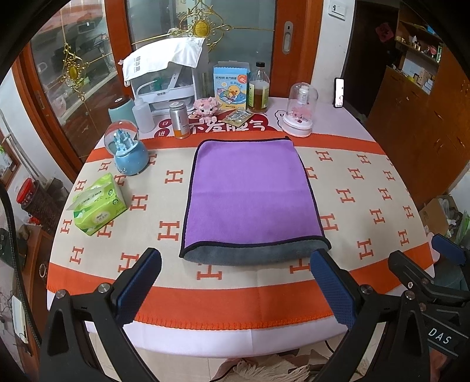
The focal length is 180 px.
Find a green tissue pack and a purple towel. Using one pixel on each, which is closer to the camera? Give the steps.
Green tissue pack: pixel (102, 202), depth ≈ 32.7 cm
Purple towel: pixel (252, 207), depth ≈ 38.7 cm
Compare the depths: 32.7 < 38.7
Closer: green tissue pack
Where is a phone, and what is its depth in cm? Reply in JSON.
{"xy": [338, 81], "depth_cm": 62.2}
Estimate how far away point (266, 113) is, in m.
0.629
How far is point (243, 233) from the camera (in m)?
0.353
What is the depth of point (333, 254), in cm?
32.6
